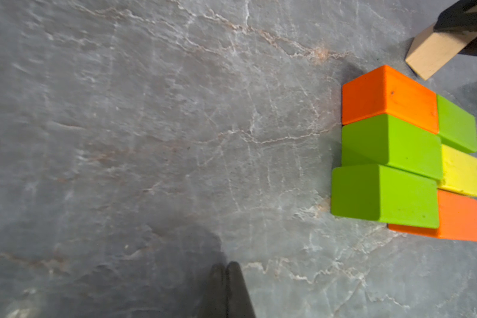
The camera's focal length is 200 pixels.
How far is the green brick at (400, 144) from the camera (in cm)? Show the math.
Real span: about 6.5 cm
Opposite edges: (342, 136), (441, 151)
Span in the image = sqrt((441 - 342)^2 + (151 - 136)^2) = 100 px
Depth = focal length * real span / span in the image = 200 * 6.5 / 100 = 13.0 cm
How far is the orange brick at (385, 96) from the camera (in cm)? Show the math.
Real span: about 6.3 cm
Opposite edges: (342, 92), (436, 102)
Span in the image = sqrt((436 - 342)^2 + (102 - 92)^2) = 95 px
Depth = focal length * real span / span in the image = 200 * 6.3 / 95 = 13.3 cm
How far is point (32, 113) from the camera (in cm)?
7.8
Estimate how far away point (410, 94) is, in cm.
12.9
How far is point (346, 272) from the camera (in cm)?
13.2
